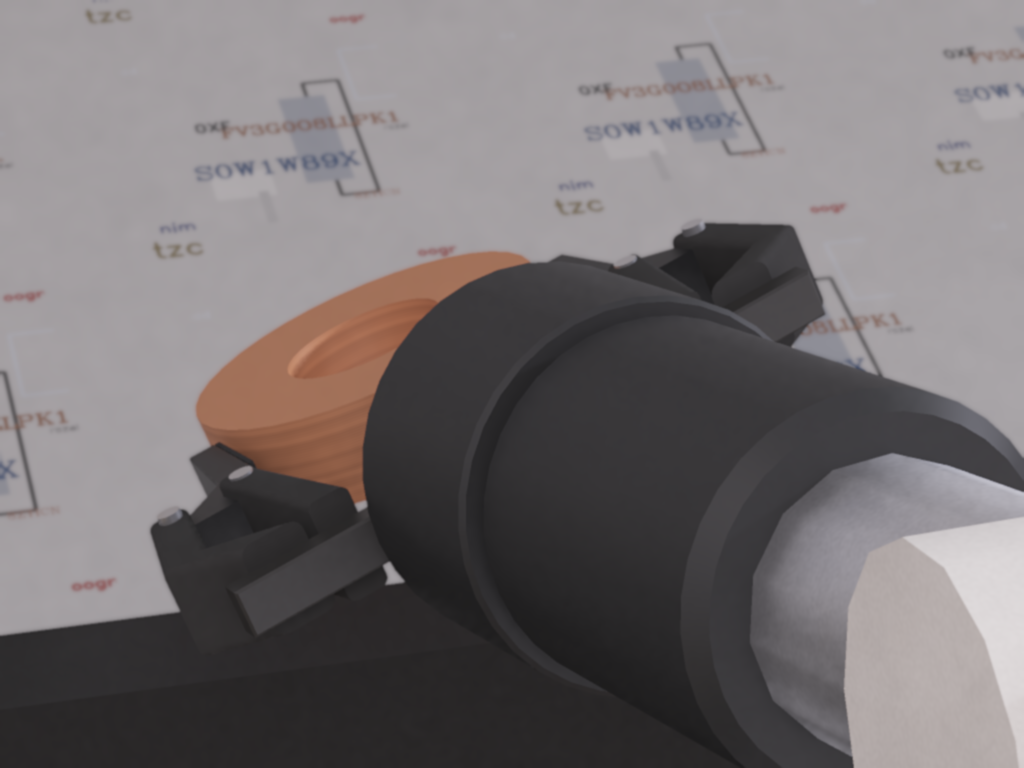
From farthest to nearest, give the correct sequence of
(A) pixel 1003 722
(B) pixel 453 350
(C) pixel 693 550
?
(B) pixel 453 350, (C) pixel 693 550, (A) pixel 1003 722

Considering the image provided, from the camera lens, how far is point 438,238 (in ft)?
7.804

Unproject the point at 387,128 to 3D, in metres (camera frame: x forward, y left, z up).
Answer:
(2.471, 0.087, 0.178)

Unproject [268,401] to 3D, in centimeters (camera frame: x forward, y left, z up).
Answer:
(67.1, 4.6, -0.3)

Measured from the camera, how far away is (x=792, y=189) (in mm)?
2446

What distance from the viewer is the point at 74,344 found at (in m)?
2.270

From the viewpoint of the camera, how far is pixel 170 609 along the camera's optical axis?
82.28 inches

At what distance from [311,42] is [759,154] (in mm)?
336

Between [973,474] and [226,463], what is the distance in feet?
0.630

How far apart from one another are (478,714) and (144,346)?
5.203ft

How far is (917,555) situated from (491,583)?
5.91 inches

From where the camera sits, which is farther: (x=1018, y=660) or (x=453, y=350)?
(x=453, y=350)

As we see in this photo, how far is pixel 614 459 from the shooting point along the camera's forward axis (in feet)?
1.713

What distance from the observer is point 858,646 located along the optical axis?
0.449 m

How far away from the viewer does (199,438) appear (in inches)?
86.93

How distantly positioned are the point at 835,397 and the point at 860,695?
0.060m

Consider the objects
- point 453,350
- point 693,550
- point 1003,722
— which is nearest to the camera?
point 1003,722

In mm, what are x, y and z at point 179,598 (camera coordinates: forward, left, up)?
(610, 57, -37)

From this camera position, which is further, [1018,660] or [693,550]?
[693,550]

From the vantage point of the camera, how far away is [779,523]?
493 mm

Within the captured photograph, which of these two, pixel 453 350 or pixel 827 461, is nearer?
pixel 827 461

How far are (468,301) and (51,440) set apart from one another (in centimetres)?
162.7

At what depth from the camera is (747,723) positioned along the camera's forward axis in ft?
1.629
